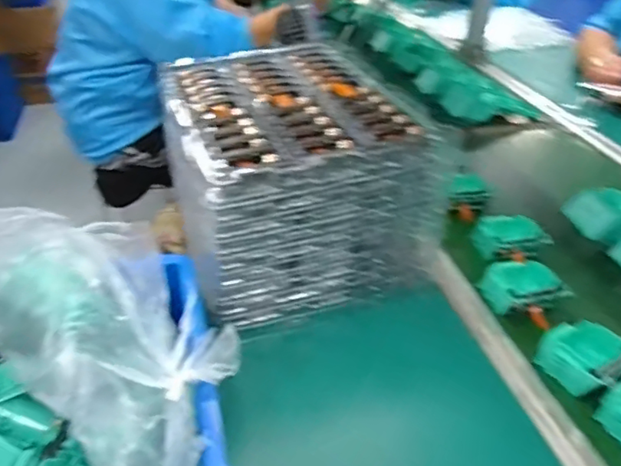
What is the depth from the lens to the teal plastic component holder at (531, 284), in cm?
70.0
